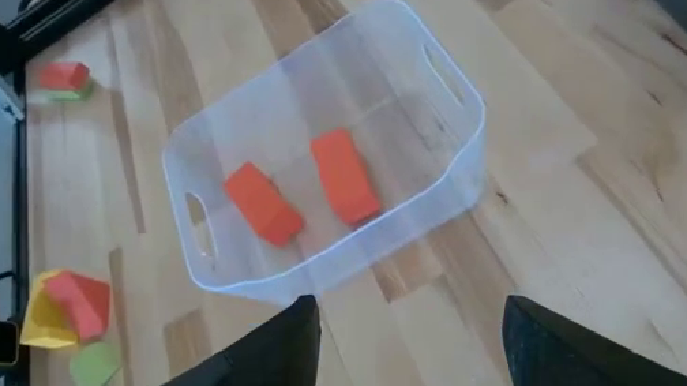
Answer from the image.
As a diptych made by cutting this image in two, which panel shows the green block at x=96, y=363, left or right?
left

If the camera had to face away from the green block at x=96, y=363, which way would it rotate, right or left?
right

